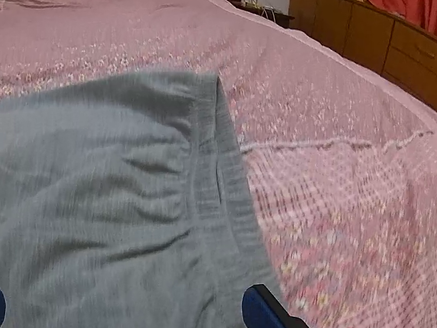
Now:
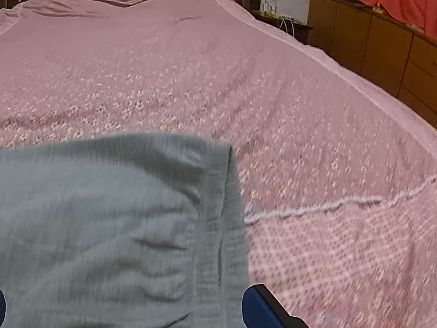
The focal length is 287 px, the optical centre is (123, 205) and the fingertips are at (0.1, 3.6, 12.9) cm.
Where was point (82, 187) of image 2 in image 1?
[68, 122]
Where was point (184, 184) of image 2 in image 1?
[173, 118]
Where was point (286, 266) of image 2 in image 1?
[287, 186]
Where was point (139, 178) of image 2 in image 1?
[127, 114]
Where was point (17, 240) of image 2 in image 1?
out of view
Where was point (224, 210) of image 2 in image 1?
[216, 135]
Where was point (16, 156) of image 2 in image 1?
[1, 105]
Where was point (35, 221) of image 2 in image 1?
[19, 149]
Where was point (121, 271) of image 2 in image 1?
[112, 189]
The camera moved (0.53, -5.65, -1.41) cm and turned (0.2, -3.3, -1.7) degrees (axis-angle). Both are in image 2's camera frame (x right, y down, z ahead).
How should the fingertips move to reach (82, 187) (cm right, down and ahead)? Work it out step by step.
Same point in image 1: (68, 122)
Lens distortion: small
Without the rotation = (68, 122) rotated by (-0.2, 3.3, 1.7) degrees = (87, 122)
Parallax in y = 122 - 187 = -65 px
Pixels from centre = 122 - 205 = -83 px
Depth = (focal length * move down - pixels from centre * move ahead) / parallax = (287 * (-5.65) - (-83) * (-1.41)) / (-65) = (-1621.55 - 117.03) / (-65) = -1738.58 / (-65) = 26.7 cm
Right of the camera = (x - centre x) * depth / focal length = (82 - 123) * 26.7 / 287 = -3.8 cm
Down from the camera = (y - centre y) * depth / focal length = (187 - 205) * 26.7 / 287 = -1.7 cm
From the fingertips = (right, down, depth) - fingertips = (-3.8, -1.7, 26.7) - (0.1, 3.6, 12.9) = (-3.9, -5.3, 13.8) cm
Is that point where the fingertips would close? no
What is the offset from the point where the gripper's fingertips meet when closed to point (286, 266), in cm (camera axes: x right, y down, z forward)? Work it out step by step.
Same point in image 1: (287, 186)
Lens distortion: too large to triangulate
Depth by eye: about 20.2 cm
Right of the camera: about 13.2 cm
Down from the camera: about 5.0 cm
From the fingertips = (right, down, depth) - fingertips = (13.2, 5.0, 20.2) - (0.1, 3.6, 12.9) = (13.1, 1.4, 7.3) cm
Is that point where the fingertips would close? no
